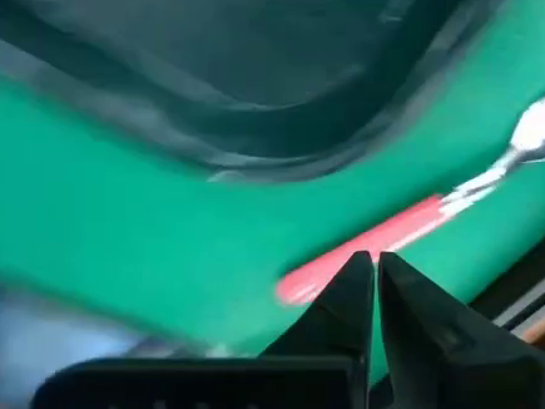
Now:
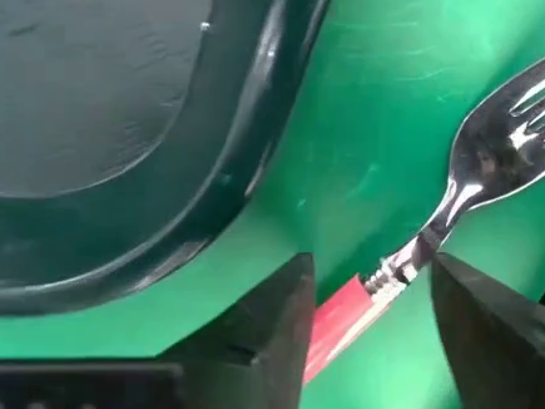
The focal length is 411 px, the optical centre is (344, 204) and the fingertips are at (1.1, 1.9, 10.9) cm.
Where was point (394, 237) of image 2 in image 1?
[465, 173]
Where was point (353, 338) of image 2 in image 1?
[424, 234]
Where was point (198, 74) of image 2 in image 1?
[388, 49]
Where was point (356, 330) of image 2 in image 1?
[427, 229]
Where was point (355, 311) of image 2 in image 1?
[428, 217]
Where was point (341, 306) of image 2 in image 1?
[420, 212]
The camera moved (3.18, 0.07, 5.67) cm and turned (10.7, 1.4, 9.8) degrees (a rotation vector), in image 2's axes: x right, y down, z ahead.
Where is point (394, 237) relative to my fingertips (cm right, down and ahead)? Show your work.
Match in image 1: (465, 173)
Lens distortion: small
With the camera's turn undone = (465, 173) rotated by (-10.7, -1.4, -9.8) degrees = (454, 230)
Shift in x = 454 - 394 = 60 px
Pixels from centre = 454 - 344 = 110 px
Depth = (focal length * move right - pixels from centre * move ahead) / shift = (411 * 3.18 - 110 * 5.67) / 60 = (1306.98 - 623.7) / 60 = 683.28 / 60 = 11.4 cm
Right of the camera = (x - centre x) * depth / focal length = (394 - 344) * 11.4 / 411 = 1.4 cm
Down from the camera = (y - centre y) * depth / focal length = (237 - 204) * 11.4 / 411 = 0.9 cm
Offset = (right, down, depth) - fingertips = (1.4, 0.9, 11.4) - (1.1, 1.9, 10.9) = (0.3, -1.0, 0.5) cm
Would the fingertips close on that exact spot? maybe
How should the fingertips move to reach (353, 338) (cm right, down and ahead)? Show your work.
Match in image 1: (424, 234)
Lens distortion: small
With the camera's turn undone = (424, 234) rotated by (-10.7, -1.4, -9.8) degrees = (426, 299)
Shift in x = 426 - 353 = 73 px
Pixels from centre = 426 - 344 = 82 px
Depth = (focal length * move right - pixels from centre * move ahead) / shift = (411 * 3.18 - 82 * 5.67) / 73 = (1306.98 - 464.94) / 73 = 842.04 / 73 = 11.5 cm
Right of the camera = (x - centre x) * depth / focal length = (353 - 344) * 11.5 / 411 = 0.3 cm
Down from the camera = (y - centre y) * depth / focal length = (338 - 204) * 11.5 / 411 = 3.7 cm
Offset = (right, down, depth) - fingertips = (0.3, 3.7, 11.5) - (1.1, 1.9, 10.9) = (-0.8, 1.8, 0.6) cm
Would the fingertips close on that exact spot? no
